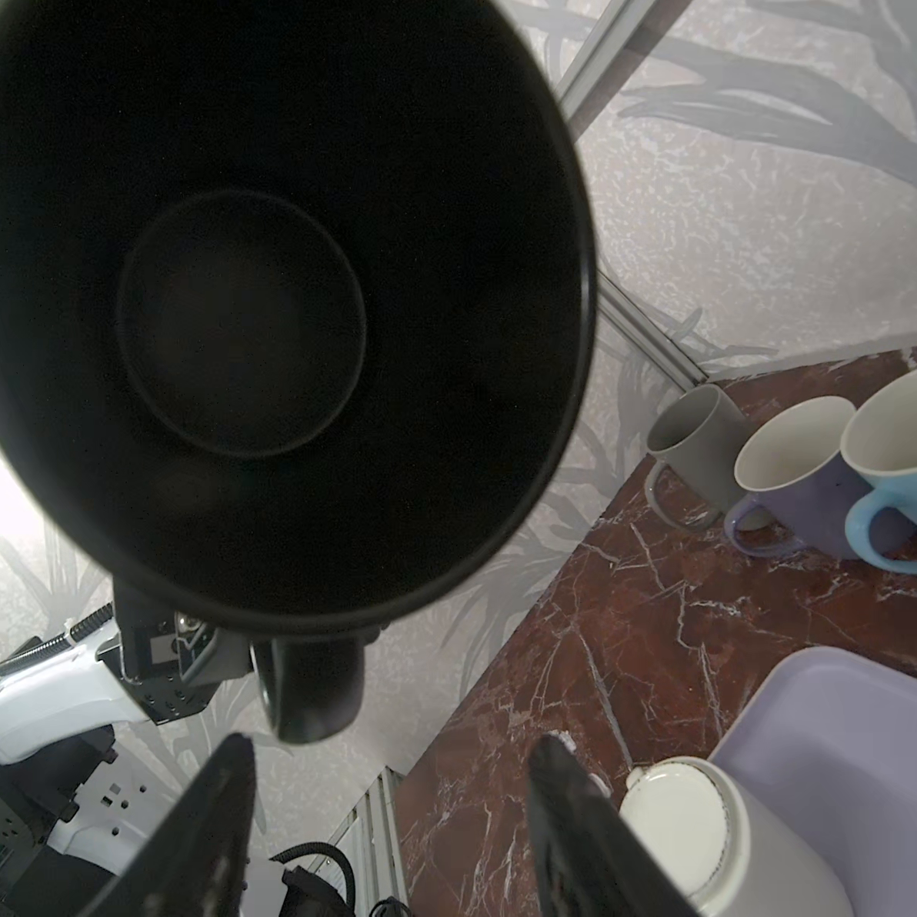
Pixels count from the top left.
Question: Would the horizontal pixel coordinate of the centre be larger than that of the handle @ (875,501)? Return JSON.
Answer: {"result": "no"}

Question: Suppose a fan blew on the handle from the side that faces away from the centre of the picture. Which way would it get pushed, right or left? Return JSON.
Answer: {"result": "left"}

